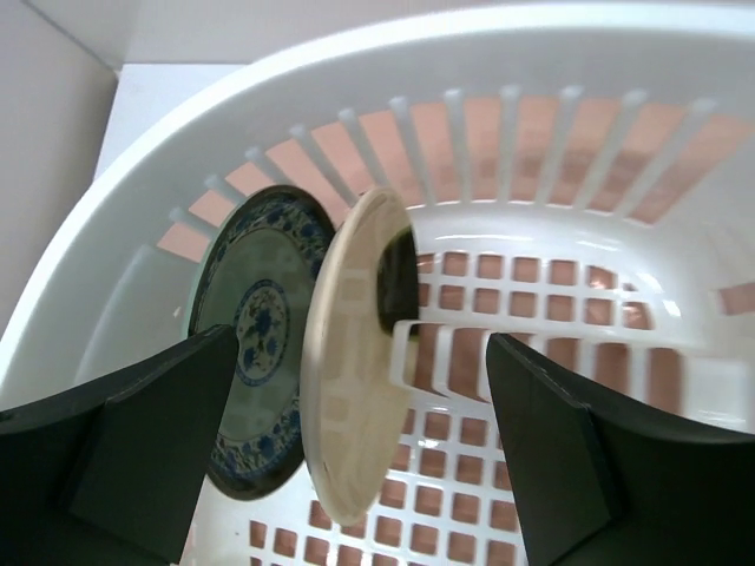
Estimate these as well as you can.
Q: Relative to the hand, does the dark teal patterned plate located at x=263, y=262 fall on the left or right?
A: left
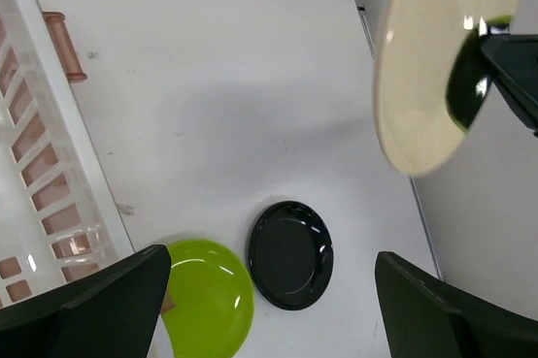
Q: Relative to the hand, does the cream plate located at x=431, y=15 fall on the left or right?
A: right
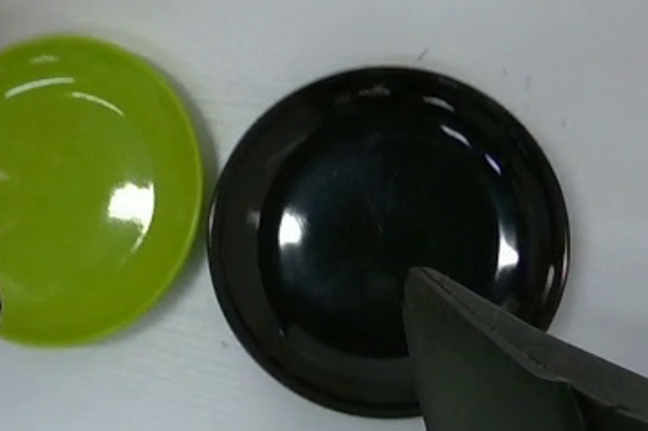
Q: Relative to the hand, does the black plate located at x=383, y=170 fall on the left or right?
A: right
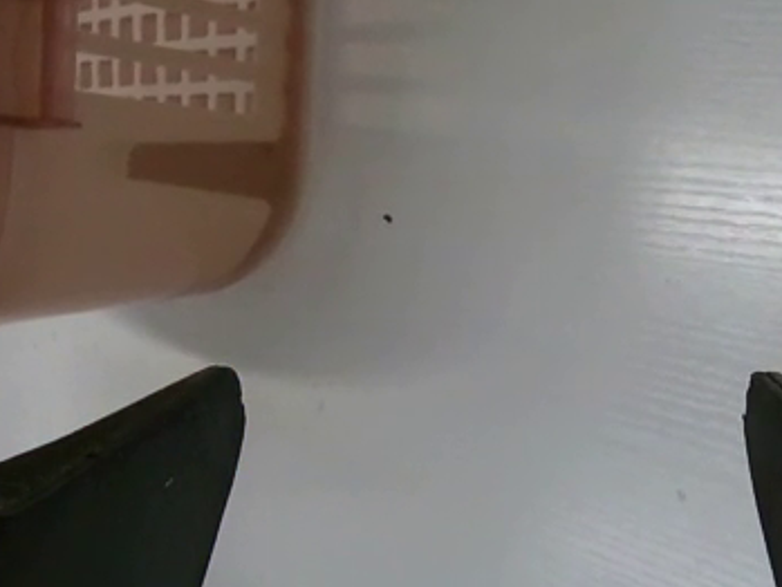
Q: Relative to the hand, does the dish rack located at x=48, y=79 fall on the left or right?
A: left
